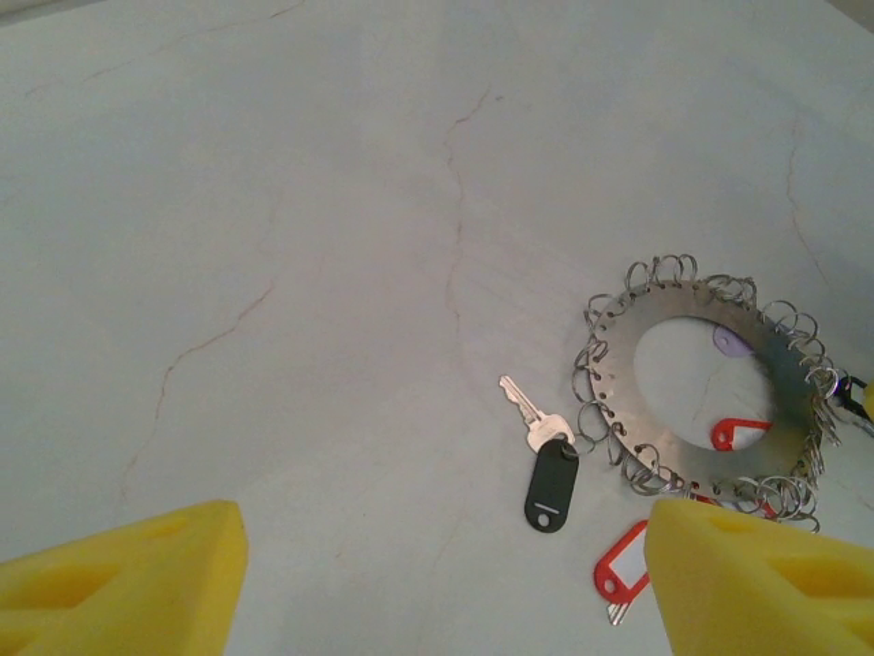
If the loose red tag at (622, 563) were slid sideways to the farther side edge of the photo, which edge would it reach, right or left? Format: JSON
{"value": "left"}
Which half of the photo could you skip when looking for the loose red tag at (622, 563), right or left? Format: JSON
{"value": "left"}
